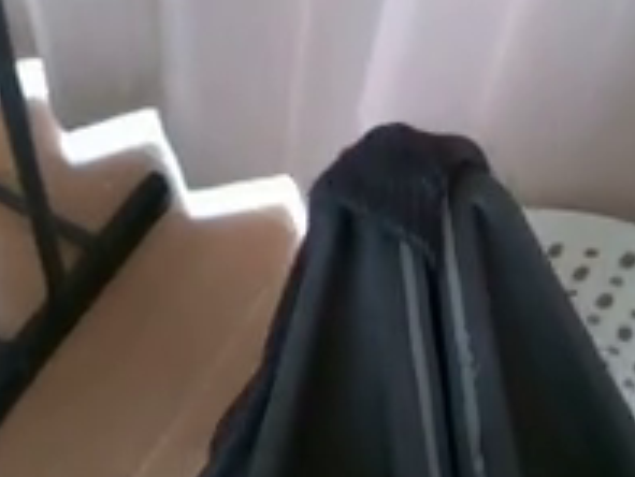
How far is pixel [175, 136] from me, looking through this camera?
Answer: 119.0 cm.
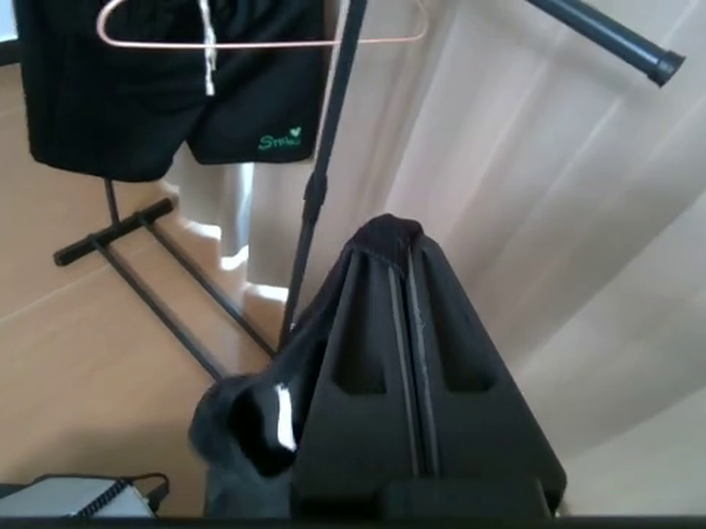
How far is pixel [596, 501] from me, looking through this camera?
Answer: 96.2 cm.
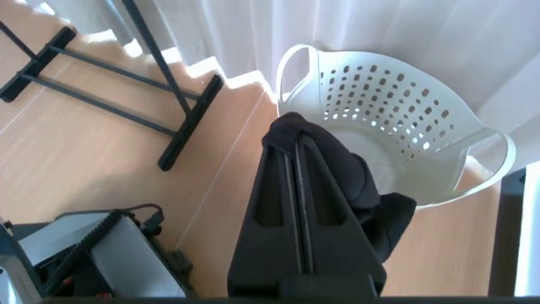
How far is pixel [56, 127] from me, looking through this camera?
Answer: 100.2 cm.
